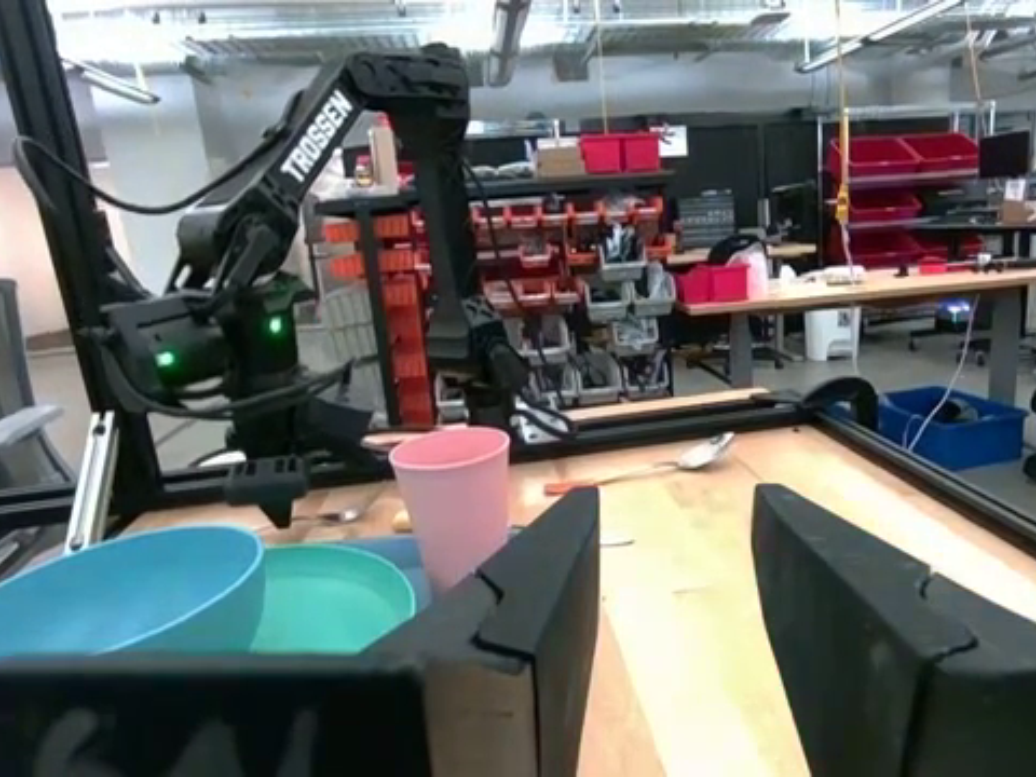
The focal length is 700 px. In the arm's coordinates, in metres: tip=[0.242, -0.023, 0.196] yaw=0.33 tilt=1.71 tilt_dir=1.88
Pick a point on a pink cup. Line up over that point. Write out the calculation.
Pink cup: pixel (465, 538)
Going straight down, the gripper lands: below the picture
Error right in the picture: about -0.116 m
Error up in the picture: about 0.333 m
Picture right, in the arm's axes = (cos(yaw), sin(yaw)) = (cos(0.33), sin(0.33)) = (0.946, 0.324)
Picture up, in the arm's axes = (-sin(yaw), cos(yaw)) = (-0.324, 0.946)
Move = error right * picture right + error up * picture up = -0.116 * (0.946, 0.324) + 0.333 * (-0.324, 0.946) = (-0.218, 0.277) m
Target = tip + move = (0.242, -0.023) + (-0.218, 0.277) = (0.024, 0.254) m
Distance to move = sqrt((-0.218)^2 + 0.277^2) = 0.352 m
Lined up already (within 0.02 m)? 0.352 >= 0.02, so no
